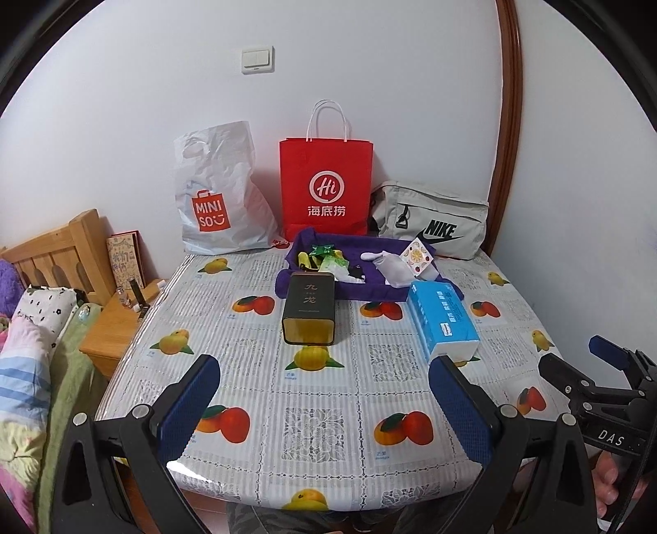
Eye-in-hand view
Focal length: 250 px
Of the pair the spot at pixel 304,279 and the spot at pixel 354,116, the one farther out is the spot at pixel 354,116.
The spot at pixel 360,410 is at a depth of 30.9 cm.
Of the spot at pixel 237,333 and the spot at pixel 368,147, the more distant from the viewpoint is the spot at pixel 368,147.
